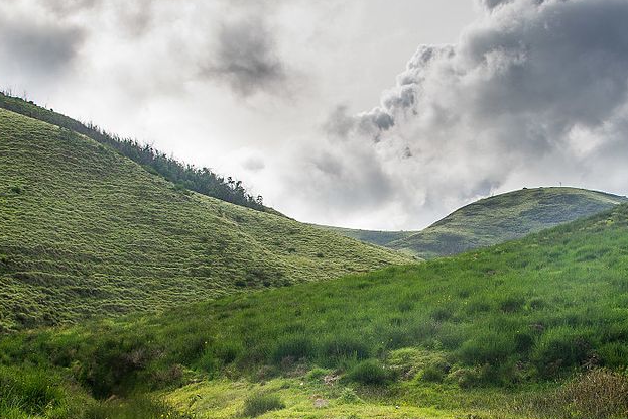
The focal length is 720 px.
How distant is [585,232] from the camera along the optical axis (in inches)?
1330

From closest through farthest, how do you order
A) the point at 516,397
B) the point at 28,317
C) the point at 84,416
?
the point at 84,416, the point at 516,397, the point at 28,317

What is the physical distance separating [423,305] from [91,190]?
49.3 m

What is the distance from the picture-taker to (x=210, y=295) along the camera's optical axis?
51.8 metres

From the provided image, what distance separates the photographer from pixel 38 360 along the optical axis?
2852cm

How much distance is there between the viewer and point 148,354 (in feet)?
91.0

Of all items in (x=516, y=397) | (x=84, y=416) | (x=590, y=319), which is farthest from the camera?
(x=590, y=319)

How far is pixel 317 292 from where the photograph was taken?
114 ft

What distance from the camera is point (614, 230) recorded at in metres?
32.0

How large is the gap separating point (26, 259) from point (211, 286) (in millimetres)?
12157

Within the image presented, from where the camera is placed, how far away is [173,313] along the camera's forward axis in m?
38.0

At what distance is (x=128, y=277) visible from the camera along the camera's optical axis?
52435mm

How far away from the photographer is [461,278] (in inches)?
1136

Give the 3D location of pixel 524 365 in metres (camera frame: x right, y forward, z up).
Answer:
(5.43, 17.74, -4.03)

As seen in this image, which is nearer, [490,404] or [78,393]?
[490,404]

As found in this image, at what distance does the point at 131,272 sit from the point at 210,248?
9818 mm

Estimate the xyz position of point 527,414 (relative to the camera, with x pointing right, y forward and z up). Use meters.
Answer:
(4.51, 14.48, -4.33)

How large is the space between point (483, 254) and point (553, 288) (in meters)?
12.4

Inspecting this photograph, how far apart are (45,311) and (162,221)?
73.8ft

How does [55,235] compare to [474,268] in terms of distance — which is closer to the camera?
[474,268]

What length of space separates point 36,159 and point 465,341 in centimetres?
5865

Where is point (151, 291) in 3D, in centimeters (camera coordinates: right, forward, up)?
(-1091, 5075, -571)

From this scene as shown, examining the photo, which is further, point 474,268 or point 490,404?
point 474,268
